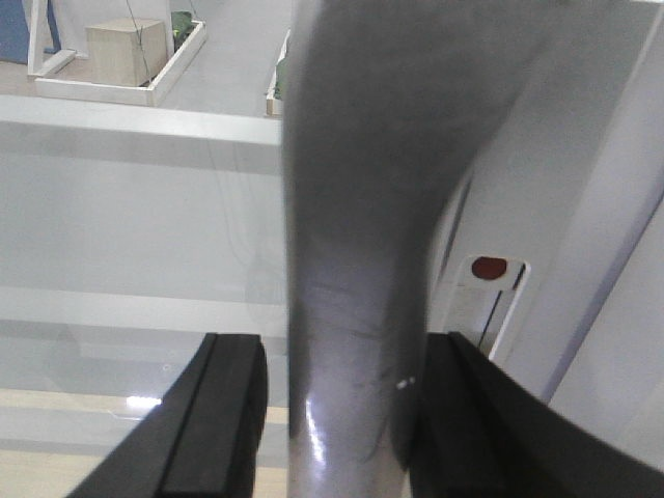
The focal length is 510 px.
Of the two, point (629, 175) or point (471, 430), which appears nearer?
point (471, 430)

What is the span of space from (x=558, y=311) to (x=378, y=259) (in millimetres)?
204

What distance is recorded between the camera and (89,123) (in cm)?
17.3

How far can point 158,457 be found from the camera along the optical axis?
71 millimetres

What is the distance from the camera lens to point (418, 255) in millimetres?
72

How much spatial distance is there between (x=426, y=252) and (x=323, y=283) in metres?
0.016

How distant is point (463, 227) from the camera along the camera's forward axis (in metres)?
0.217

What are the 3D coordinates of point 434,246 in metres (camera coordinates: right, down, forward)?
(0.015, 0.002, 0.074)

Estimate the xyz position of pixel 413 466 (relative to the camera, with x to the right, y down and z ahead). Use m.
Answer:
(0.014, 0.041, 0.092)

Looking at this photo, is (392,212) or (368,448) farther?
(368,448)

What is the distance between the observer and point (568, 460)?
65 millimetres

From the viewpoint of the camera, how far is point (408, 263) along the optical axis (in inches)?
2.83

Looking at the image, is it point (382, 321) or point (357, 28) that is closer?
point (357, 28)

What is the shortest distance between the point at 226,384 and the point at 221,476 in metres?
0.020

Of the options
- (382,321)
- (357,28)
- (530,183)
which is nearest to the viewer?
(357,28)

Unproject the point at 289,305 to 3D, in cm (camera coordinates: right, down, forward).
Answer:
(-0.7, 1.2, 8.5)

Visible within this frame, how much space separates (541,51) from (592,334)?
0.136m

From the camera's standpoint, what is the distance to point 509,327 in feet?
0.795

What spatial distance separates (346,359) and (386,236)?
2.5cm

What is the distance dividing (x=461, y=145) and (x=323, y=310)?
0.033 meters

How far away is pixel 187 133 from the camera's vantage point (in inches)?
7.22

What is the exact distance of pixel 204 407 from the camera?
3.19 inches

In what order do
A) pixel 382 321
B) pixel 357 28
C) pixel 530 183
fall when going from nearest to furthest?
pixel 357 28 < pixel 382 321 < pixel 530 183
